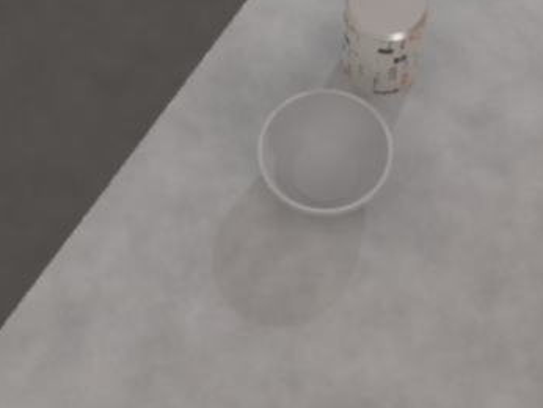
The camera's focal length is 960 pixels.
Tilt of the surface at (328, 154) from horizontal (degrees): 0
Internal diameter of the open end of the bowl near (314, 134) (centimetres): 11
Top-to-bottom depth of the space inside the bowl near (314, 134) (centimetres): 5
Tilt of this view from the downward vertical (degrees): 21
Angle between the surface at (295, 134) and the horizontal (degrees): 48
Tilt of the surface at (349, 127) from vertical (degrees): 40
